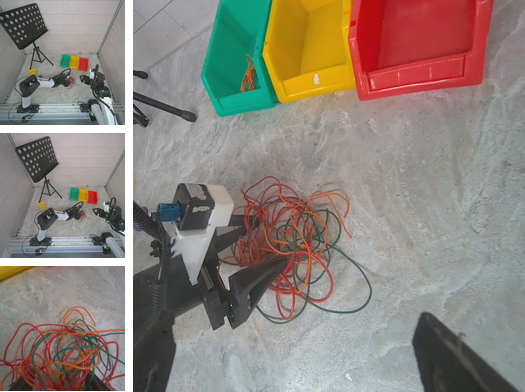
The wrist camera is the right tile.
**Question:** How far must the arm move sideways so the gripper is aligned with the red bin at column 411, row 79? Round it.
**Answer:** 13 centimetres to the right.

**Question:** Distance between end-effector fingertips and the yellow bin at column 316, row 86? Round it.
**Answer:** 30 centimetres.

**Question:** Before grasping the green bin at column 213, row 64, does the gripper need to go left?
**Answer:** Yep.

